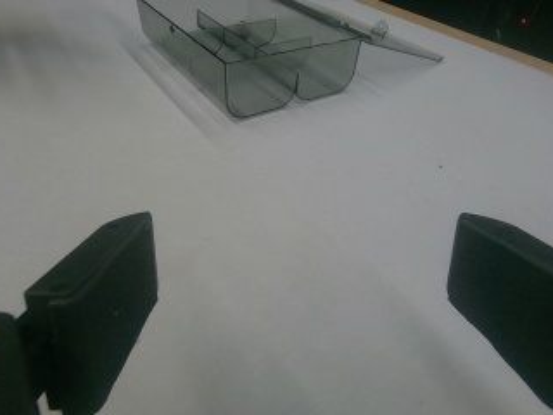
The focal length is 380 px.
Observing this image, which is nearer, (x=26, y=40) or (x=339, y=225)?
(x=339, y=225)

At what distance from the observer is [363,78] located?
1.146 ft

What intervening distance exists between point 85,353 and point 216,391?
8.6 cm

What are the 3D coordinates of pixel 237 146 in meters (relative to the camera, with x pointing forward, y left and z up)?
(0.254, 0.027, 0.042)

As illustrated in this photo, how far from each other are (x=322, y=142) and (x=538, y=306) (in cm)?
20.1

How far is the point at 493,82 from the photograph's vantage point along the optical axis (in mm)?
360

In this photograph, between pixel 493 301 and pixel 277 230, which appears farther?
pixel 277 230

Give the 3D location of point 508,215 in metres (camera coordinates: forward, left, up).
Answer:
(0.223, -0.135, -0.004)

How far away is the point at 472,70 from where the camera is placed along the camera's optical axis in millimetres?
378

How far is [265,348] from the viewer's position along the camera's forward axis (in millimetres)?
150

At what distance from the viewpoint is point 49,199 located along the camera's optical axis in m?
0.201

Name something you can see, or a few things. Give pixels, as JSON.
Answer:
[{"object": "box", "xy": [258, 44]}]

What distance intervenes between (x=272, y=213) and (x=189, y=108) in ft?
0.426

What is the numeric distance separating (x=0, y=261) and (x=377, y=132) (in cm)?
24.5

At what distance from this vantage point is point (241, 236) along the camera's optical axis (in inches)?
7.65

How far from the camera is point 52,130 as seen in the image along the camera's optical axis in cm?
25.1

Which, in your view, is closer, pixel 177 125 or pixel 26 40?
pixel 177 125

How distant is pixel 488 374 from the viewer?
0.495 ft
